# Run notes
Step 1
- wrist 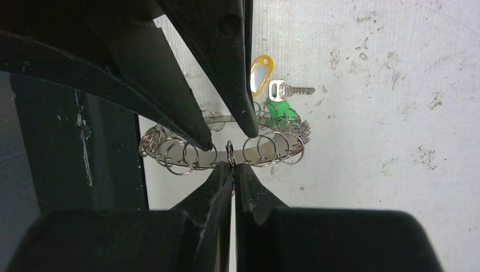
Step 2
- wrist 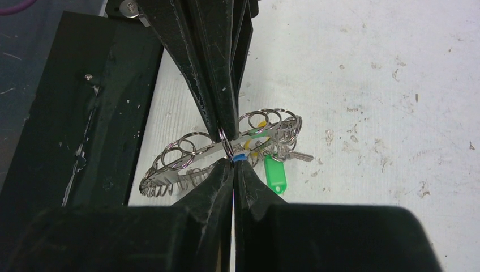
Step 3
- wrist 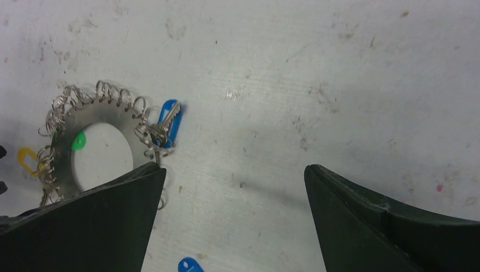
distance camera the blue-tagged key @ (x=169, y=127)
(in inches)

9.3

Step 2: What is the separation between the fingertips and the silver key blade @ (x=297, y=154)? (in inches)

6.6

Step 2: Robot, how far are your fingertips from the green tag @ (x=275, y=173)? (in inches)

5.9

